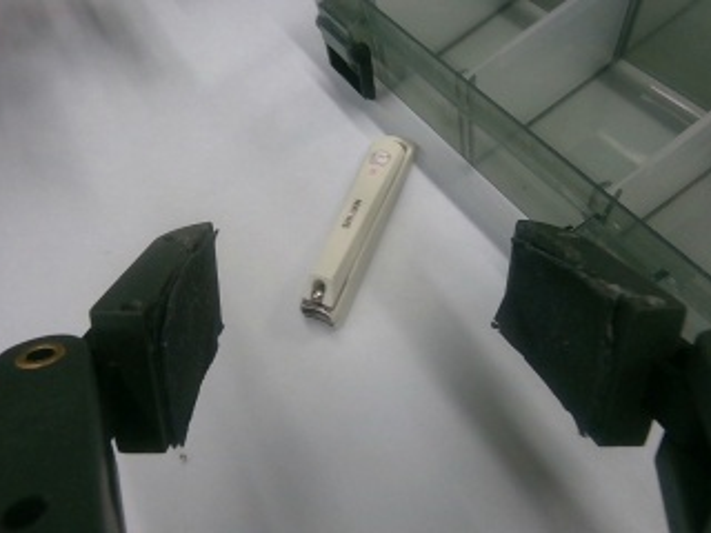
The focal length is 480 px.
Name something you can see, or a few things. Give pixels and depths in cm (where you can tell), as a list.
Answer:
- open clear compartment box (623,123)
- small white nail clipper (358,229): 15.2 cm

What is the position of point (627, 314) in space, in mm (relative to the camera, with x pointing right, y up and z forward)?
(38, -7, 70)

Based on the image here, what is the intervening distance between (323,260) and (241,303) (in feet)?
0.126

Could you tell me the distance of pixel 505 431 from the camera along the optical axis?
5.21 inches

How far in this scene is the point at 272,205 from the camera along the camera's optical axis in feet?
0.590

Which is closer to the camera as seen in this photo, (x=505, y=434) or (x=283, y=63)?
(x=505, y=434)

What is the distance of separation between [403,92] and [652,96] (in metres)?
0.080

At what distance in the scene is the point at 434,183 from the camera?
16.8cm

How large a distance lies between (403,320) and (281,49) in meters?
0.137

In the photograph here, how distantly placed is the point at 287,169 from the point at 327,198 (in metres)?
0.022

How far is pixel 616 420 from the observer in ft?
0.247

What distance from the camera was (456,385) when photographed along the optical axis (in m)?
0.140

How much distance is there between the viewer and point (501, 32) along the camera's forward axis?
186 millimetres

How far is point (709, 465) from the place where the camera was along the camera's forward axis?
60 mm

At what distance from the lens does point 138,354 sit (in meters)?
0.068

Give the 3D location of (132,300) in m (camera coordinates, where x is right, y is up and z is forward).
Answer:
(-0.033, -0.005, 0.070)

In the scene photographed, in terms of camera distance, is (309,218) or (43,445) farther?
(309,218)

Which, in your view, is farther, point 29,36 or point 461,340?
point 29,36
